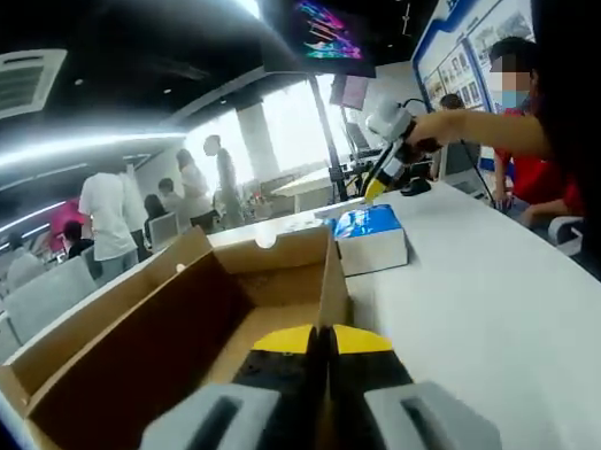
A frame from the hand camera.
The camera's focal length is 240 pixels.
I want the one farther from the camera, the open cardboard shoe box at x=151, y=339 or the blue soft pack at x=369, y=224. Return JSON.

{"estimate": "blue soft pack"}

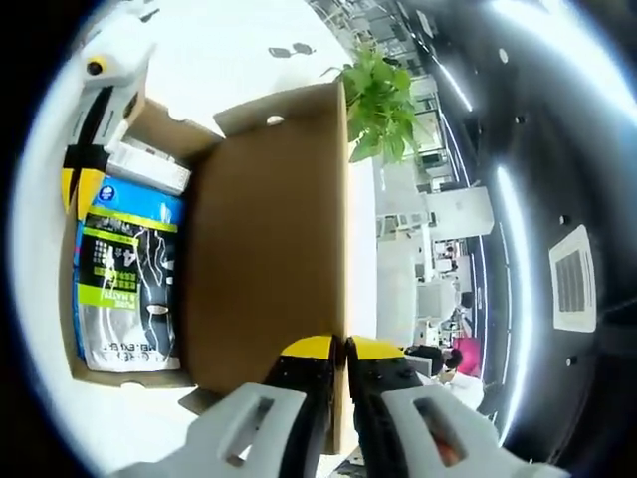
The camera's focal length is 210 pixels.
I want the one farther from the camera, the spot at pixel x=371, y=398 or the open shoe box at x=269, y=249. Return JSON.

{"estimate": "open shoe box at x=269, y=249"}

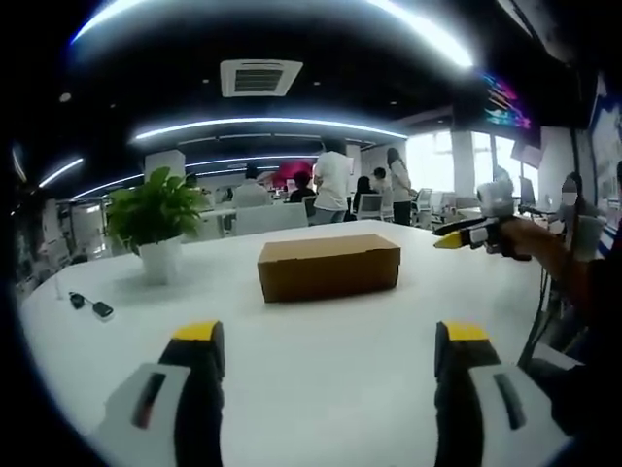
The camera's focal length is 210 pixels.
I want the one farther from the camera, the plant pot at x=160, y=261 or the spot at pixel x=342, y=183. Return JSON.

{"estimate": "spot at pixel x=342, y=183"}

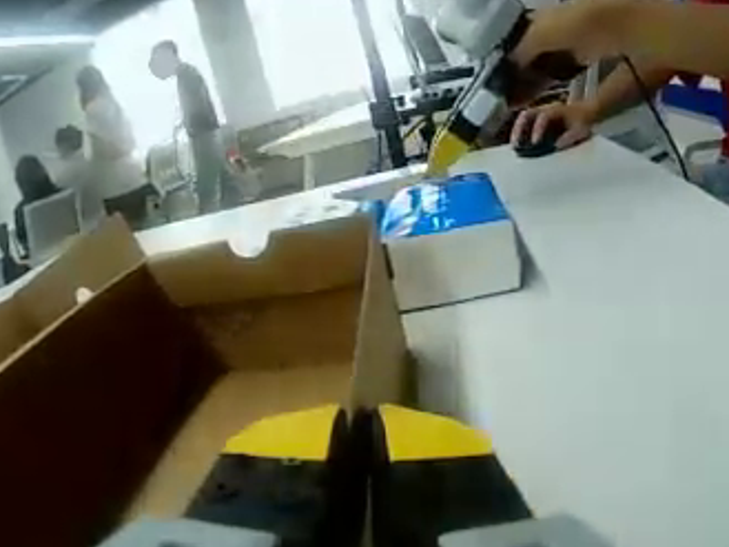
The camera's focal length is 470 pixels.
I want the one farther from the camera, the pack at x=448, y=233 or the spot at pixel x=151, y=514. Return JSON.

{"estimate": "pack at x=448, y=233"}

